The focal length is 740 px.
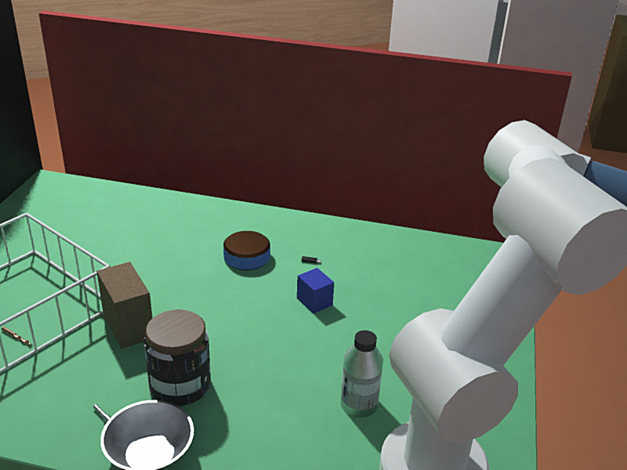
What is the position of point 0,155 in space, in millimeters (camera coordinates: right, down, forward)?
(-616, -156, 1463)

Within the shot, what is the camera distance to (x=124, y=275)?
3.799ft

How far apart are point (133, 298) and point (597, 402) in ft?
5.216

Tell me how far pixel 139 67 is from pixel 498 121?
2.437 ft

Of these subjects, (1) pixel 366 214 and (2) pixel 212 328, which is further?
(1) pixel 366 214

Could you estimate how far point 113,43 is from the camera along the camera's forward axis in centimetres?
154.4

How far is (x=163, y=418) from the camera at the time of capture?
1013 mm

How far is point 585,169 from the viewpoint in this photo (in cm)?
106.9

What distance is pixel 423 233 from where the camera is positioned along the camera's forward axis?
1.455m

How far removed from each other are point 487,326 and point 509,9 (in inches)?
64.92

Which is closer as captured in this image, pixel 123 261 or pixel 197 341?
pixel 197 341

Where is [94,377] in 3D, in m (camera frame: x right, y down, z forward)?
(-0.324, 0.211, 1.099)

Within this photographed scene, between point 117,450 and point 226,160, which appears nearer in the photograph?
point 117,450

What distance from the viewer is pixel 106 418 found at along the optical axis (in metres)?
1.022

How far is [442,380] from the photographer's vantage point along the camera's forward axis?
814 mm

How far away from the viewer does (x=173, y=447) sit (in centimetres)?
99.2

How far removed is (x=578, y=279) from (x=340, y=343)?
486 millimetres

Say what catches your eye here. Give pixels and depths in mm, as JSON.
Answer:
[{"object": "box", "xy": [125, 303], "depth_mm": 1111}, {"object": "jar", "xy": [177, 357], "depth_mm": 1005}, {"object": "can", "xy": [246, 250], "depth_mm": 1325}, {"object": "bottle", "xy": [361, 376], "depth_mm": 1009}]
